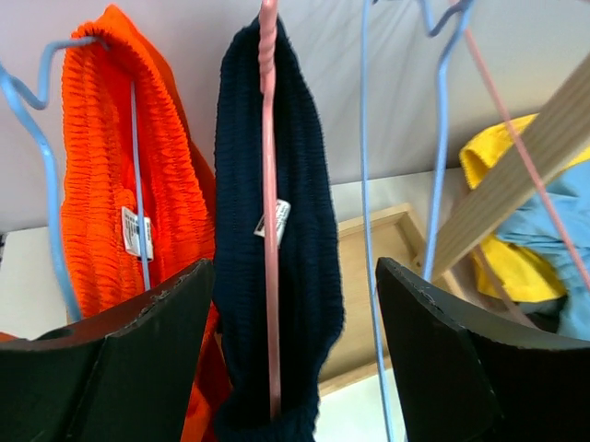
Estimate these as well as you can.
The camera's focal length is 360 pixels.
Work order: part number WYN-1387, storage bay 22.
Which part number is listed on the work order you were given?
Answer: WYN-1387
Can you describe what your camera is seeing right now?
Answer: Two dark gripper fingers are in front of orange and dark navy fabric items, with pale-blue and pink hangers, a wooden tray or box, and yellow and blue cloth behind them.
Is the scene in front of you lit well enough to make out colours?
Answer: Yes, the lighting is bright enough for the colours to show clearly.
Length of the straight line joining the spot at (332, 226) and the point located at (309, 276) in inches? Leave out the unit.
Answer: 1.5
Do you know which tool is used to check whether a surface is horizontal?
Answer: A spirit level
Guess how far the point located at (309, 276) is from the lens. (Unit: inches) Leave out the unit.
Answer: 8.9
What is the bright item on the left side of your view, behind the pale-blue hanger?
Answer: An orange piece of fabric with a white tag
